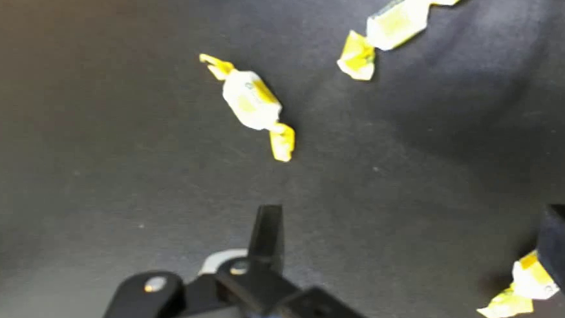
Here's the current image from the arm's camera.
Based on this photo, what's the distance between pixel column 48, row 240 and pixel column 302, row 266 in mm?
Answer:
The vector from pixel column 48, row 240 to pixel column 302, row 266 has a length of 152 mm.
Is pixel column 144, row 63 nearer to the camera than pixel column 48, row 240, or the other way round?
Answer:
Between pixel column 48, row 240 and pixel column 144, row 63, the one that comes first in depth is pixel column 144, row 63.
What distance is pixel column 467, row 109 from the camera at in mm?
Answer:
Pixel column 467, row 109 is at a depth of 183 mm.
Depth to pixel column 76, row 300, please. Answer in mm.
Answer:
Seen from the camera, pixel column 76, row 300 lies at a depth of 286 mm.
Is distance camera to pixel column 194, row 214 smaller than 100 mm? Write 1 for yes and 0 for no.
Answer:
0
